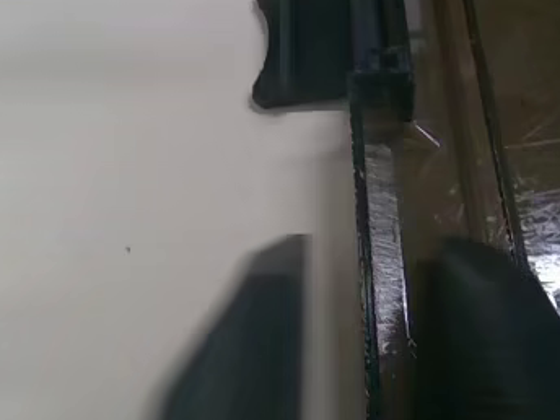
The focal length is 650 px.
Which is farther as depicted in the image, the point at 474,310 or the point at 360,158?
the point at 360,158

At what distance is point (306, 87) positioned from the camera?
117mm

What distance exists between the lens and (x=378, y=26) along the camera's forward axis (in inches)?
4.37

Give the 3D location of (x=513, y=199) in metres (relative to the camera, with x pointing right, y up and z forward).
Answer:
(0.037, 0.002, 0.101)

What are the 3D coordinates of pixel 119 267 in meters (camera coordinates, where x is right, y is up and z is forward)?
(-0.028, -0.010, 0.114)

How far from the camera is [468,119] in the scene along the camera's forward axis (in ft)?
0.356

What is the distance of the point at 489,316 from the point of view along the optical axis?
2.83 inches

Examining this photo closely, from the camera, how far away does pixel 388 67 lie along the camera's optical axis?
0.105 meters

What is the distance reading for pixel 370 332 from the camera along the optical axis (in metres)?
0.086

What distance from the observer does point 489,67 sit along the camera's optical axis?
113mm

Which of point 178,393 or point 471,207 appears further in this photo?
point 471,207

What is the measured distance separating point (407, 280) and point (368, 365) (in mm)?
13

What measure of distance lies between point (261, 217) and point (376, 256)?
28mm

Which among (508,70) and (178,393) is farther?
(508,70)

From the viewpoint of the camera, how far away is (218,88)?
128 millimetres

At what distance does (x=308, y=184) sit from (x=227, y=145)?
0.065ft

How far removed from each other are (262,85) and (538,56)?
0.050 metres

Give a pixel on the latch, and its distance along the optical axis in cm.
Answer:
[323, 39], 12.0 cm
